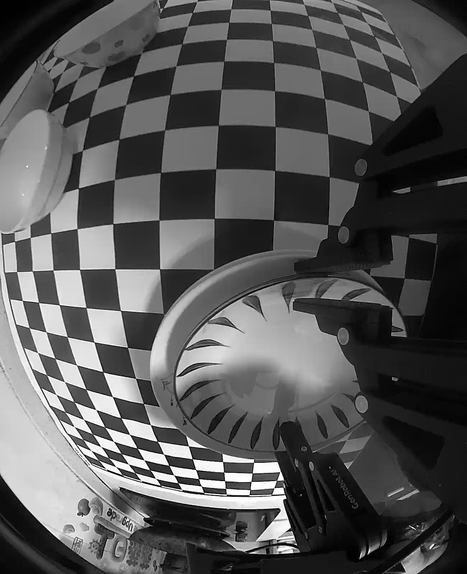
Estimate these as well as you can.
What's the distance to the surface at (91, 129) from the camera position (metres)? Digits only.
0.136
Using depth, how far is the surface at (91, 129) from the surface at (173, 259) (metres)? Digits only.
0.163
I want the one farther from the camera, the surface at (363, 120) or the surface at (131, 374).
surface at (131, 374)
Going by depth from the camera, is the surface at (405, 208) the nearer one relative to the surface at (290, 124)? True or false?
True
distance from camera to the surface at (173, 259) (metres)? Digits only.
0.175
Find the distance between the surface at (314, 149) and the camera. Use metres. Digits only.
0.149
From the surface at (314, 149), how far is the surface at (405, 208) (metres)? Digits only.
0.139
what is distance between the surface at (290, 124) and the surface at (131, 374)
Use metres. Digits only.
0.286
